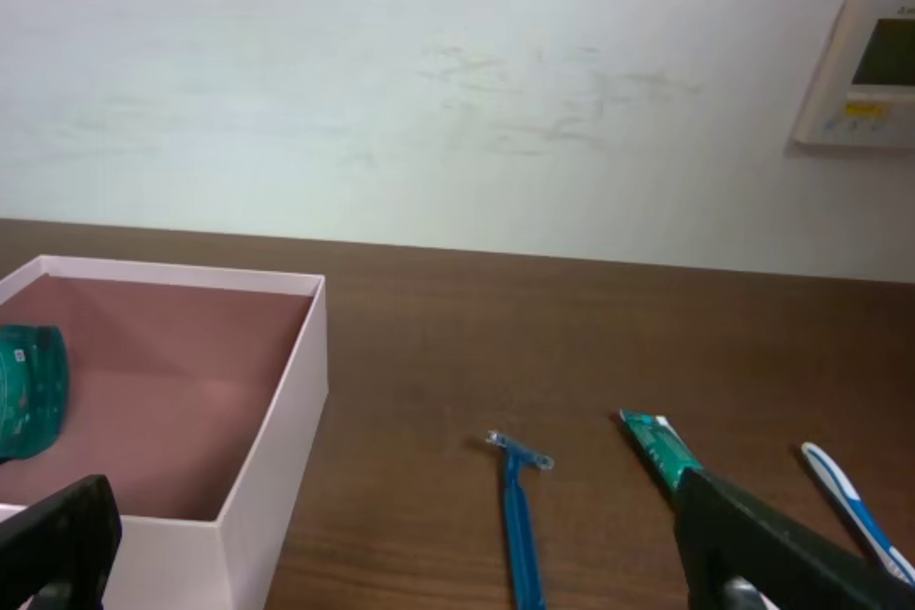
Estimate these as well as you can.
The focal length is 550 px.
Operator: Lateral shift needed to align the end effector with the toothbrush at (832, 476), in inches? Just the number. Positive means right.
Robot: 10.5
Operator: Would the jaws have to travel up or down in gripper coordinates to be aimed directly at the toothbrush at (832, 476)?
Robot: down
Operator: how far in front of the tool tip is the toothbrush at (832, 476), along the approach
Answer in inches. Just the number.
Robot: 7.1
